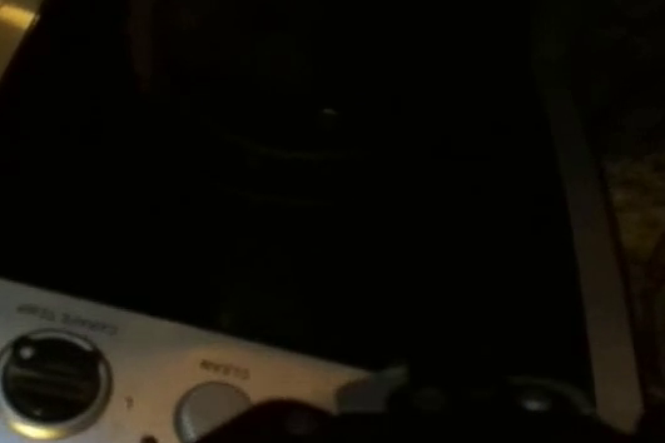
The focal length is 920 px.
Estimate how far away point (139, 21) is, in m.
0.338
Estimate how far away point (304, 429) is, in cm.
11.9
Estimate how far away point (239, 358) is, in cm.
16.7
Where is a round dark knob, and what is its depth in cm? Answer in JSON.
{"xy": [53, 376], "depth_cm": 15.5}
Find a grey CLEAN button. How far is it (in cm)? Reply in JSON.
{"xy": [203, 407], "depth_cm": 16.0}
